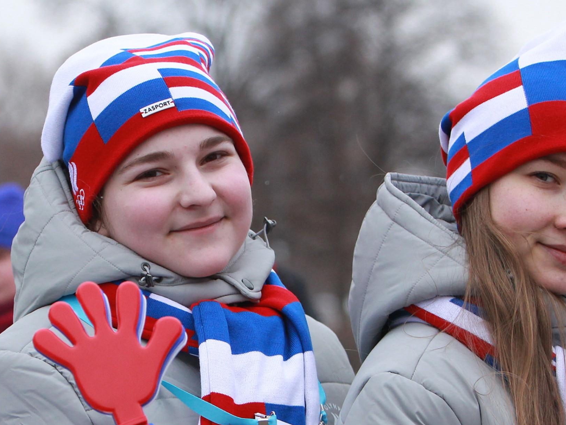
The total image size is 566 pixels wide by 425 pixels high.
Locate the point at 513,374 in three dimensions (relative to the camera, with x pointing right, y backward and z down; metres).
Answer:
(0.45, -2.08, 0.32)

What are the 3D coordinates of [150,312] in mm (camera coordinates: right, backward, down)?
(-274, -2127, 207)

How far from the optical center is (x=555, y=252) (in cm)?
225

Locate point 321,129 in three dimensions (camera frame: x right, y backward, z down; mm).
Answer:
(753, -21106, -1654)

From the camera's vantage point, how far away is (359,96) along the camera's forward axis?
21577 millimetres

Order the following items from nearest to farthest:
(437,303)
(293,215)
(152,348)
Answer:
1. (152,348)
2. (437,303)
3. (293,215)

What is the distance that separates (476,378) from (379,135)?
765 inches

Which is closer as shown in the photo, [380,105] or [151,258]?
[151,258]

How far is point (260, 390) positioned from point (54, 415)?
0.44 meters

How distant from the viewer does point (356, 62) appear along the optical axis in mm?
21670

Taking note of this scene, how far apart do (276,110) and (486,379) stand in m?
19.4

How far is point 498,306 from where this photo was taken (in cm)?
216

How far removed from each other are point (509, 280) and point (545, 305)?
9 centimetres

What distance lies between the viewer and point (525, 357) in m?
2.10

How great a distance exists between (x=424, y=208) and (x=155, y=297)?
2.22ft

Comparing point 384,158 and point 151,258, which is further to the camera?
point 384,158

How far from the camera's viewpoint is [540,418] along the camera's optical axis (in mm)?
2041

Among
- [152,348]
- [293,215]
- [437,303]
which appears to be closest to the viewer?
[152,348]

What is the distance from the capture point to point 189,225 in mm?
2216

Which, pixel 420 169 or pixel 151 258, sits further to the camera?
pixel 420 169

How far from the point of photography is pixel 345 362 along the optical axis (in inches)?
97.7

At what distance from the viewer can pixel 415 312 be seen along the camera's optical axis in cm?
222

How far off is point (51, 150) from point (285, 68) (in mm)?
19662
